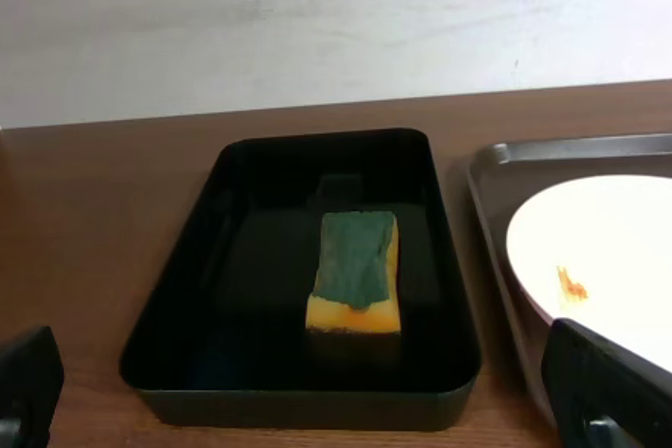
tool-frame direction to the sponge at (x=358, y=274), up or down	down
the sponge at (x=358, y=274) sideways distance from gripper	1.3 inches right
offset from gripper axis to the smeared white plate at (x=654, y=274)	8.8 inches right, then 4.8 inches down
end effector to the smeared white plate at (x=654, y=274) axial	7.2 inches
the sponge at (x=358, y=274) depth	12.2 inches
